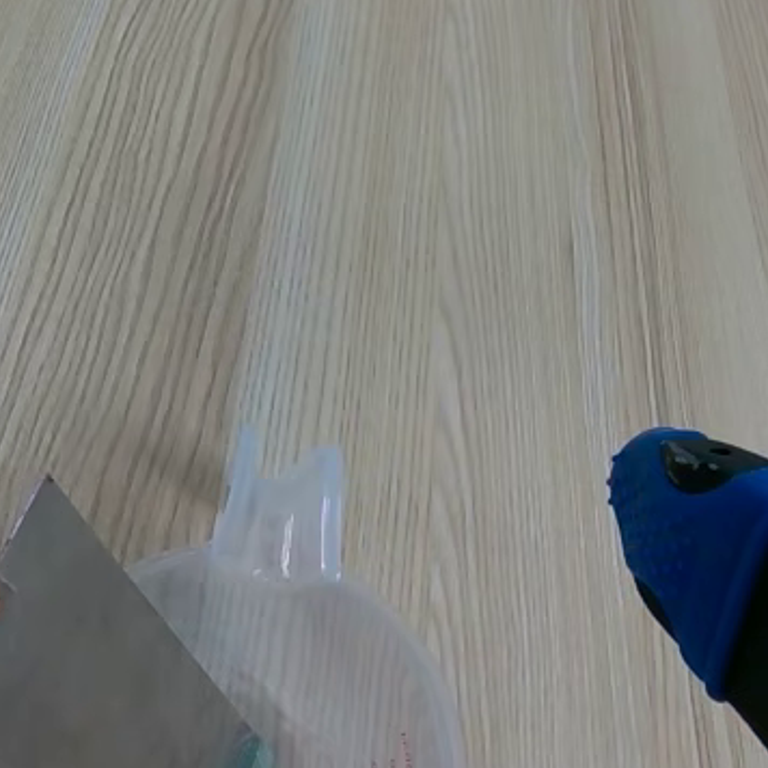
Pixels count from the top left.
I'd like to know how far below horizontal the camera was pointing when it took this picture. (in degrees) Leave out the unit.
56

